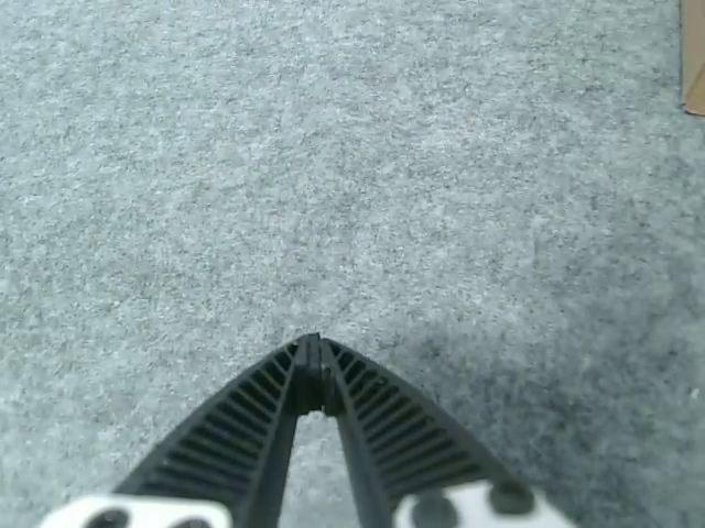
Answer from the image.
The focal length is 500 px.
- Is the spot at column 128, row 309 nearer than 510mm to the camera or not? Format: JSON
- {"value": true}
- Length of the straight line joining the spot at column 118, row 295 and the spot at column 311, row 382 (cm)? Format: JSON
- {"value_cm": 13.8}
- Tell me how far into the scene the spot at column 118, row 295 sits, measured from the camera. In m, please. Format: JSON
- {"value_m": 0.216}
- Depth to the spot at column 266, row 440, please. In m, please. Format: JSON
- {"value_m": 0.091}
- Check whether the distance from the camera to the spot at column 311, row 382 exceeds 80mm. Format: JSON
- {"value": true}
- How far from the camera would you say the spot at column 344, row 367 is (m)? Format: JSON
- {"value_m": 0.119}
